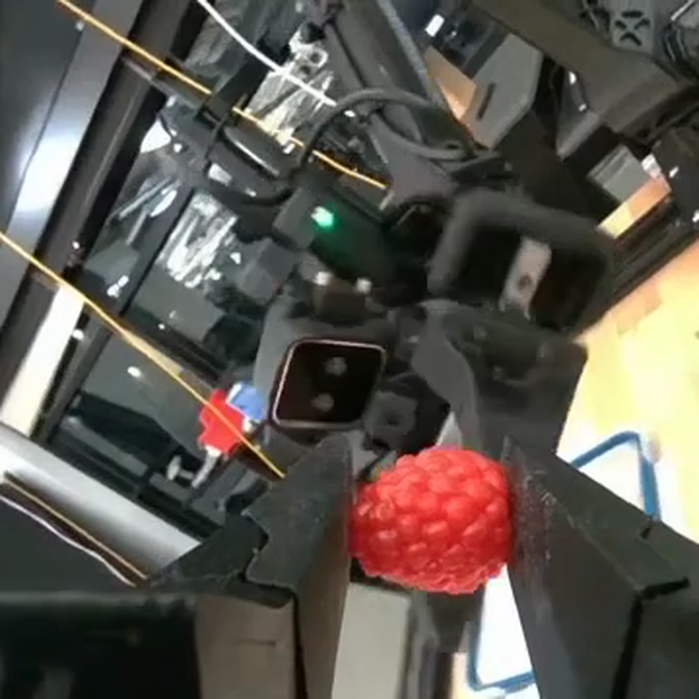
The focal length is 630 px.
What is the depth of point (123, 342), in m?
4.142
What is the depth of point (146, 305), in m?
4.067
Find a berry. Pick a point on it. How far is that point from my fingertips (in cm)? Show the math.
Where the fingertips would meet: pixel (429, 465), depth ≈ 11.0 cm
Berry: pixel (432, 513), depth ≈ 8.9 cm
Ahead = object depth - fingertip depth = 8.9 - 11.0 = -2.1 cm
Right of the fingertips ≈ -0.1 cm
Down from the fingertips ≈ 0.3 cm
Straight-line distance = sqrt(ahead^2 + right^2 + down^2) = sqrt((-2.1)^2 + (-0.1)^2 + 0.3^2) = 2.1 cm
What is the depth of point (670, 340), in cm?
49.5
